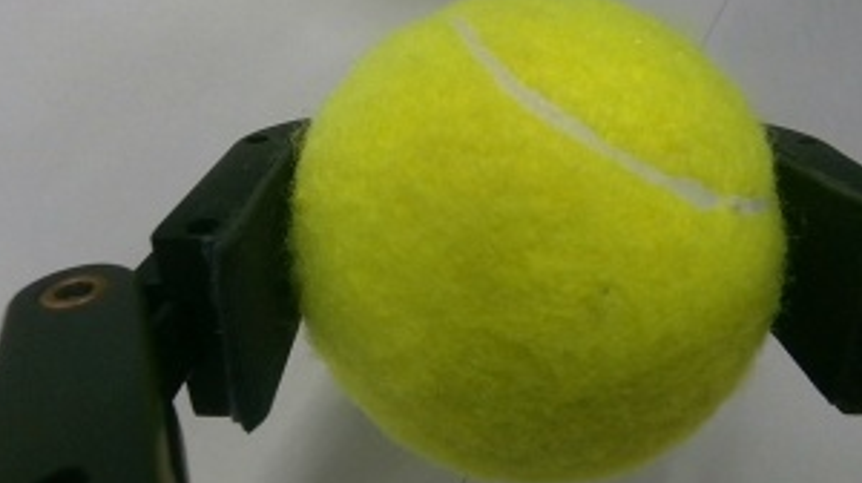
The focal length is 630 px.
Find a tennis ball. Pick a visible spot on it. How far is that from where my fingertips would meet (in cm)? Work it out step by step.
Where the fingertips would meet: pixel (509, 191), depth ≈ 10.8 cm
Tennis ball: pixel (535, 237), depth ≈ 7.2 cm
Ahead = object depth - fingertip depth = 7.2 - 10.8 = -3.6 cm
Right of the fingertips ≈ 0.1 cm
Down from the fingertips ≈ 0.7 cm
Total distance = √(ahead² + right² + down²) = √((-3.6)² + 0.1² + 0.7²) = 3.7 cm
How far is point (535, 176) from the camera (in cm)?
7.2
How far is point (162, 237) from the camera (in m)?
0.07
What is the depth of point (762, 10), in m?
0.20
